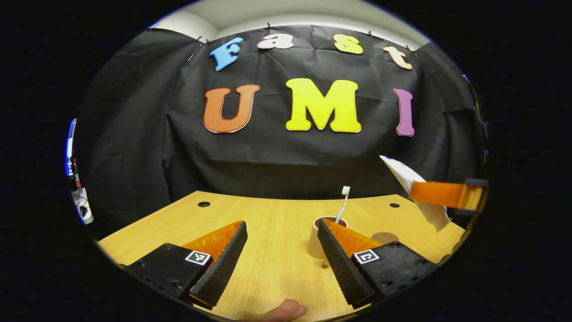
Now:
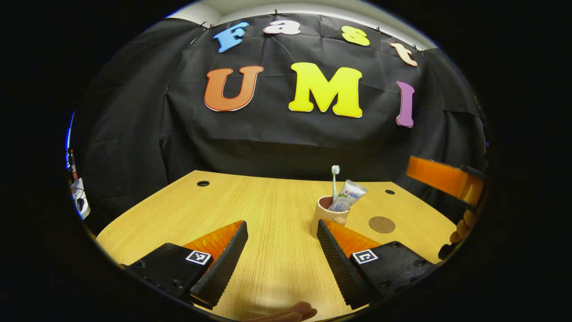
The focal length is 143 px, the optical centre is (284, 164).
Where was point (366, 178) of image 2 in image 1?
[369, 193]
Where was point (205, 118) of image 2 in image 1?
[205, 139]
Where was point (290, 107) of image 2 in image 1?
[288, 127]
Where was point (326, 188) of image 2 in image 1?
[327, 207]
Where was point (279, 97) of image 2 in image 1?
[276, 117]
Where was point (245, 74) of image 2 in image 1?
[242, 93]
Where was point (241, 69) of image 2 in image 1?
[238, 89]
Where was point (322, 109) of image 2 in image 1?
[320, 126]
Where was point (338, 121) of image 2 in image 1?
[337, 138]
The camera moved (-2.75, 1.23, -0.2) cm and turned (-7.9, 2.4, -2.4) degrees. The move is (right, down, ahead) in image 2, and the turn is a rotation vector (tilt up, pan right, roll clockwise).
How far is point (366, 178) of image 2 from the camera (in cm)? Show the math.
In image 1: (369, 193)
Lens distortion: too large to triangulate
Depth by eye ~ 66.7 cm
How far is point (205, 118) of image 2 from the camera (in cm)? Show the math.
In image 1: (205, 139)
Lens distortion: too large to triangulate
Depth by eye ~ 57.4 cm
